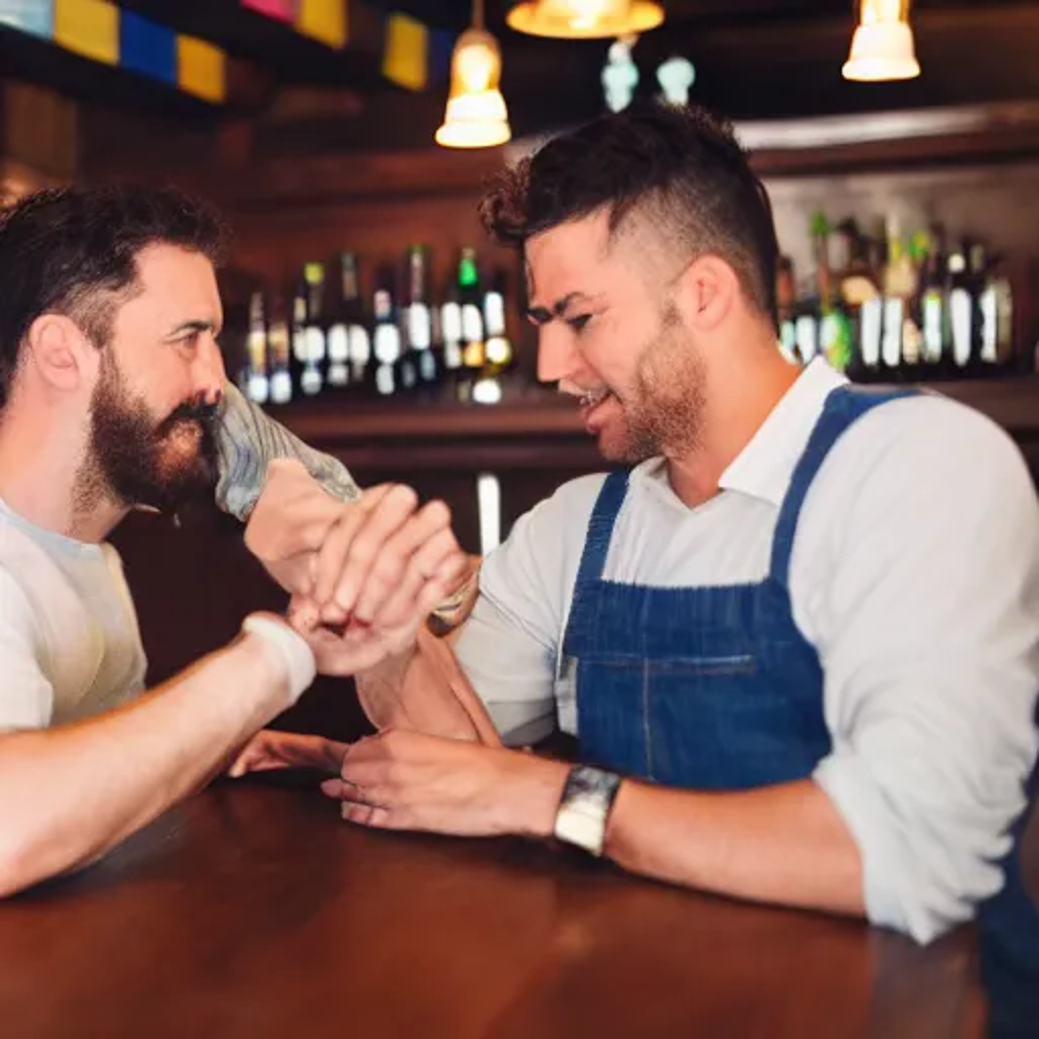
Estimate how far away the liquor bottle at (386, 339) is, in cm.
417.2
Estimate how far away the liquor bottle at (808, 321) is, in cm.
379.7
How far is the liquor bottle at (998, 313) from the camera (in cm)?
371.7
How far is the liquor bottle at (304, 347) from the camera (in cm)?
423.4
